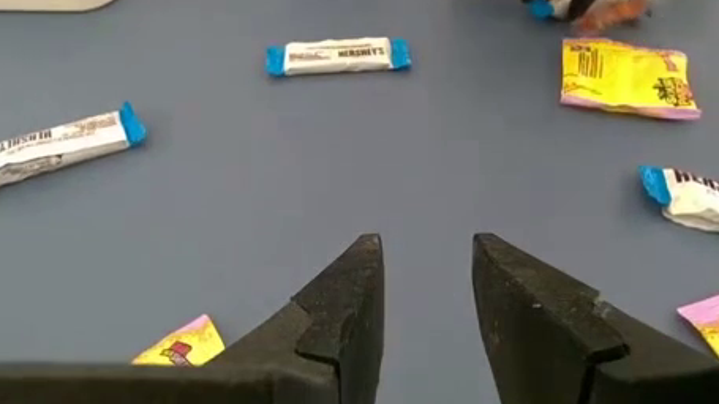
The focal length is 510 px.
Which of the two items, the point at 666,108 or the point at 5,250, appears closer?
the point at 5,250

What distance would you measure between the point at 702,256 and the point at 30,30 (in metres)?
0.46

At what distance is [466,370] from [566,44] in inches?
9.40

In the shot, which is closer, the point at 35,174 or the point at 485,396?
the point at 485,396

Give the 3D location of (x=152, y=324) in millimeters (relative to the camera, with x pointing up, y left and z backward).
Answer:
(-50, 85, -218)

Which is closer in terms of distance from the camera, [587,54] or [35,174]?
[35,174]

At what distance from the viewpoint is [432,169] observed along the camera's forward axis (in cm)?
27.3

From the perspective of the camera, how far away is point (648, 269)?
0.735ft

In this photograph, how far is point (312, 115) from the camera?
307mm

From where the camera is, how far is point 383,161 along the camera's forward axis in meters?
0.28

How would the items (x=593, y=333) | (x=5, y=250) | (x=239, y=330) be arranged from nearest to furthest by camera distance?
1. (x=593, y=333)
2. (x=239, y=330)
3. (x=5, y=250)

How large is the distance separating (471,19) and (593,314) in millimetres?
350

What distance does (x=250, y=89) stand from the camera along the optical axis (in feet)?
1.07

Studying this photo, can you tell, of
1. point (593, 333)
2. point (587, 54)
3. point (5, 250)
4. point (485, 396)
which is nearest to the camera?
point (593, 333)

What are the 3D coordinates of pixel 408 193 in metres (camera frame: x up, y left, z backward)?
(0.005, -0.025, -0.262)

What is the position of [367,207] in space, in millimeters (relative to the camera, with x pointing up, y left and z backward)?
(-2, -4, -256)

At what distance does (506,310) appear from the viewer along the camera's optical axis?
0.276 feet

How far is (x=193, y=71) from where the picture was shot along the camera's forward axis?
0.34 meters

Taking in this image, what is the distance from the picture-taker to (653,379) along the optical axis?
0.05 metres

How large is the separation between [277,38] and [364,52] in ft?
0.24

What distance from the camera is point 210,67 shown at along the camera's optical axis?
34.7cm

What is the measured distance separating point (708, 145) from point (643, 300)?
0.403 feet

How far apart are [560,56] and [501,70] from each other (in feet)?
0.15
